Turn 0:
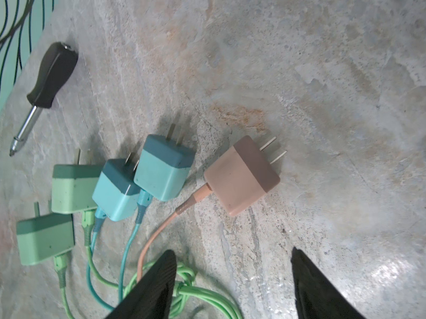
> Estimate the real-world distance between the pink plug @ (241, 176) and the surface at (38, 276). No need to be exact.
13 inches.
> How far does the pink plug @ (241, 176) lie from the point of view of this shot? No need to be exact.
5 inches.
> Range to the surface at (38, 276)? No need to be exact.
11 inches.
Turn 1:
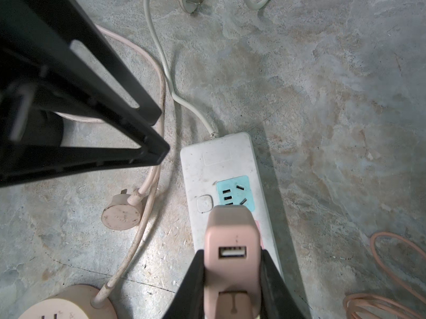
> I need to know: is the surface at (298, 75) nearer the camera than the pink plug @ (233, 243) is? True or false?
False.
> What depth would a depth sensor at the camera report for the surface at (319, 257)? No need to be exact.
7 inches.
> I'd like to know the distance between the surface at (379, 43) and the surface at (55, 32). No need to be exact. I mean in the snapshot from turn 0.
15 inches.
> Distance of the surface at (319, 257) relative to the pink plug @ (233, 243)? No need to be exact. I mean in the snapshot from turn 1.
6 inches.
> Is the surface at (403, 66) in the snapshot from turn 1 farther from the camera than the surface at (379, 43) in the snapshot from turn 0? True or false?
True.
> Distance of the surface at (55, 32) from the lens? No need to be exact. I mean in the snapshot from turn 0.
11 inches.
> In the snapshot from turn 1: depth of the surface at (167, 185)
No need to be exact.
9 inches.
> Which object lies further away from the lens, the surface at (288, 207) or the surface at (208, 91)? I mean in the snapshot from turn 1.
The surface at (208, 91).
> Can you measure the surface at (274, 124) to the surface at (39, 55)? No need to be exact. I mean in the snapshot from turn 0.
14 inches.
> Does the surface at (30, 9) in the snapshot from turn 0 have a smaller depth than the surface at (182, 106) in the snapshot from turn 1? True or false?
False.
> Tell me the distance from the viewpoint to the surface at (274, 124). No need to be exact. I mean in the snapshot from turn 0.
6 inches.
